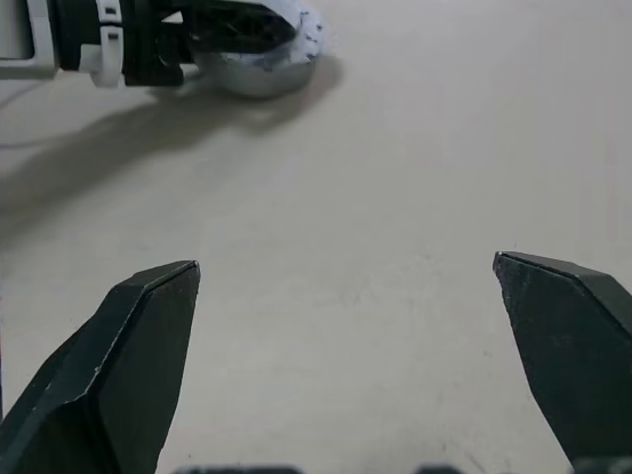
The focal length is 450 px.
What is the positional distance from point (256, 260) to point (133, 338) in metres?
0.15

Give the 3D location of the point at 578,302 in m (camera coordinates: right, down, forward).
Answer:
(0.044, 0.011, 0.077)

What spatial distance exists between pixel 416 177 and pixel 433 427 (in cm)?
12.4

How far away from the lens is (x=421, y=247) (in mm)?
217

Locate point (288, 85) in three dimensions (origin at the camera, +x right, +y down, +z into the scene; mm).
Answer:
(-18, -96, 283)

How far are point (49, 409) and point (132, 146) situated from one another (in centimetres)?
24.5

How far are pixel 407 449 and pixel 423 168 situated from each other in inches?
5.50

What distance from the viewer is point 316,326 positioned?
19.6 centimetres

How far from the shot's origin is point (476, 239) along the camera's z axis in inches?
8.52

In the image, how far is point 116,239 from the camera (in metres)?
0.23

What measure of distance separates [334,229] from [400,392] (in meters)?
0.08

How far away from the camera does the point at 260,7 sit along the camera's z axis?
10.39 inches

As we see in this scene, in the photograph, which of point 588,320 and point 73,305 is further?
point 73,305

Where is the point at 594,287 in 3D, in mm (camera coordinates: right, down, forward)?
(47, 8, 78)

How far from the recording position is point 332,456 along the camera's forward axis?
162 millimetres

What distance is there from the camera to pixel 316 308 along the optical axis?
0.659 ft

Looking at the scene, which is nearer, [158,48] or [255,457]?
[255,457]

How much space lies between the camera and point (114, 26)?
231mm

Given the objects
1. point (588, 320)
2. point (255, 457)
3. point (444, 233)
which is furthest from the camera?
point (444, 233)

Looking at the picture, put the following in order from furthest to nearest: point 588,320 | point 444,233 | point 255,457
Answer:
point 444,233 → point 255,457 → point 588,320

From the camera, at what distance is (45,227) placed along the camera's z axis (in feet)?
0.77

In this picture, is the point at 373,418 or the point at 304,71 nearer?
the point at 373,418

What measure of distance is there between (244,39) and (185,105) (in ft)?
0.20
